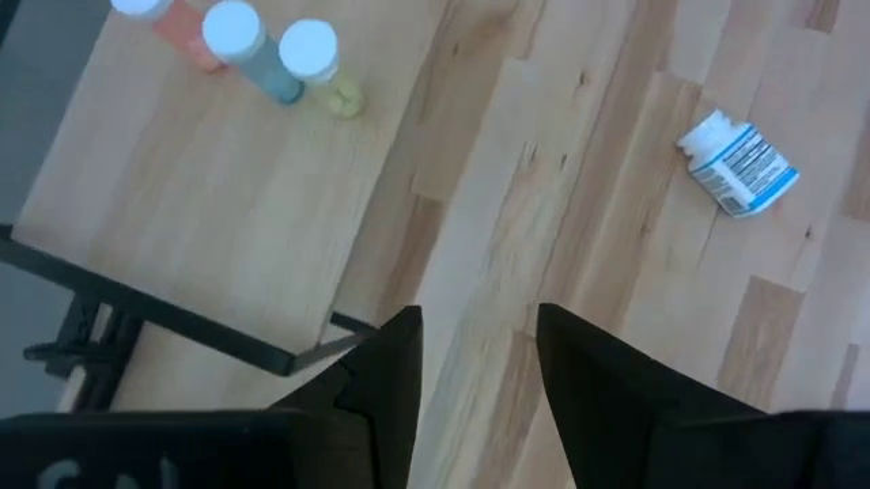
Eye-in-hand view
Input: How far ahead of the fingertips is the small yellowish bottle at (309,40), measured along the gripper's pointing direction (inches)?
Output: 4.5 in
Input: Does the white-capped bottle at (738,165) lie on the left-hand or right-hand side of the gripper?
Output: right
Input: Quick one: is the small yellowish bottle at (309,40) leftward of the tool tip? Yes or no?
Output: yes
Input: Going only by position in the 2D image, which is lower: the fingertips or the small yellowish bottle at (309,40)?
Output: the fingertips
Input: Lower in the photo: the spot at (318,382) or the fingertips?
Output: the spot at (318,382)
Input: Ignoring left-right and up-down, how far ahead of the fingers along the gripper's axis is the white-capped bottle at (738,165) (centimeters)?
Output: 25.0 cm
